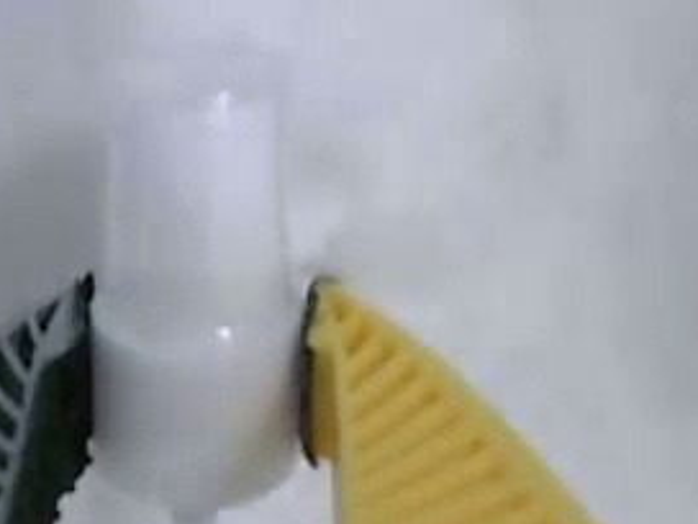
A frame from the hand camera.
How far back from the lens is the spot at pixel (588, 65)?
14.1cm
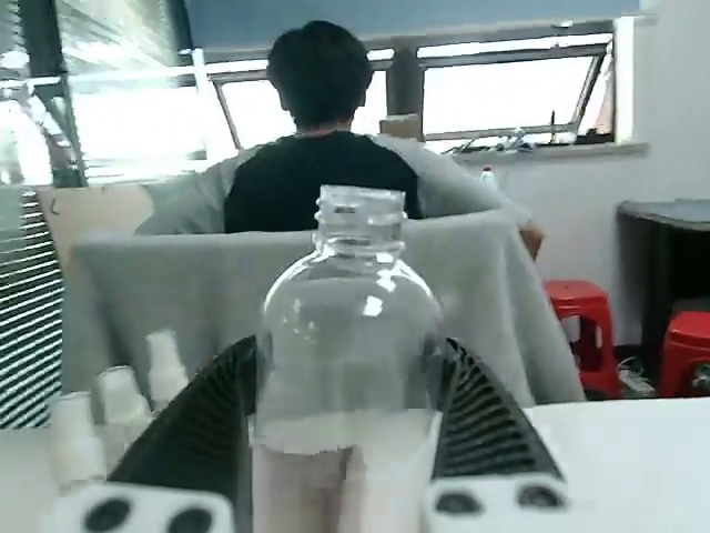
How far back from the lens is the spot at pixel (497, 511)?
7.0cm
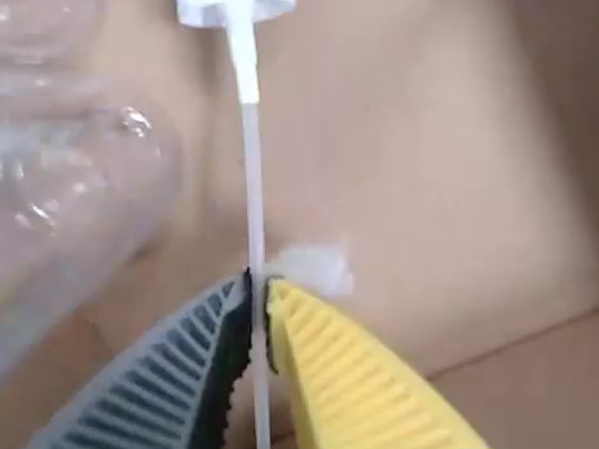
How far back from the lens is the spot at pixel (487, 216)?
12.6cm
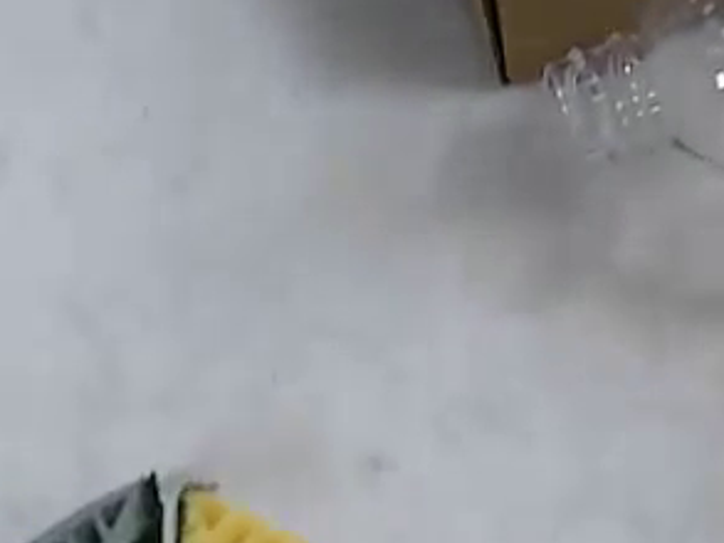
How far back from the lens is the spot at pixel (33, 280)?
20.2cm
